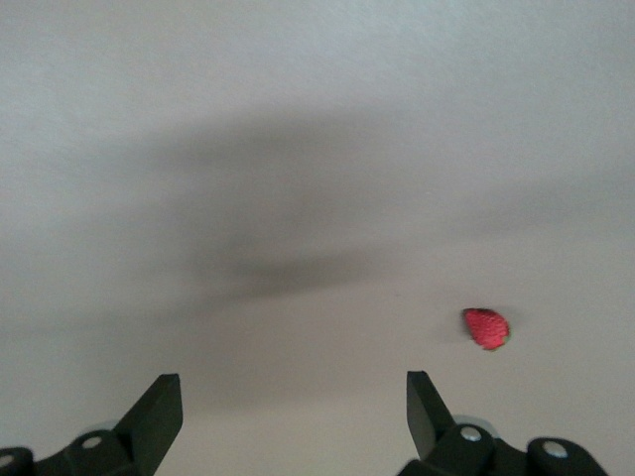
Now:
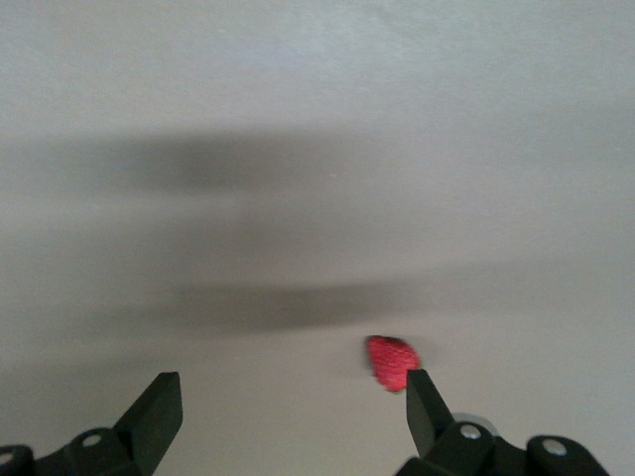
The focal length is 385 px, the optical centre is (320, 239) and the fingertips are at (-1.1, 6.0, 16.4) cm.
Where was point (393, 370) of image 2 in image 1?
[488, 333]
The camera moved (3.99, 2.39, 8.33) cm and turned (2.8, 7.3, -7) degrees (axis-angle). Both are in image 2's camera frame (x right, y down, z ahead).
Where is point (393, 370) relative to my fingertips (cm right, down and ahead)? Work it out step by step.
Same point in image 1: (488, 333)
Lens distortion: small
Without the rotation = (488, 333) rotated by (-2.8, -7.3, 7) degrees = (421, 365)
Disparity in x = 421 − 393 = 28 px
Pixels from centre = 421 − 320 = 101 px
Depth = (focal length × move right − pixels from centre × move ahead) ÷ disparity = (385 × 3.99 − 101 × 8.33) ÷ 28 = (1536.15 − 841.33) ÷ 28 = 694.82 ÷ 28 = 24.8 cm
Right of the camera = (x − centre x) × depth ÷ focal length = (393 − 320) × 24.8 ÷ 385 = 4.7 cm
Down from the camera = (y − centre y) × depth ÷ focal length = (370 − 239) × 24.8 ÷ 385 = 8.4 cm
Offset = (right, down, depth) − fingertips = (4.7, 8.4, 24.8) − (-1.1, 6.0, 16.4) = (5.8, 2.4, 8.4) cm
Between the fingers? no
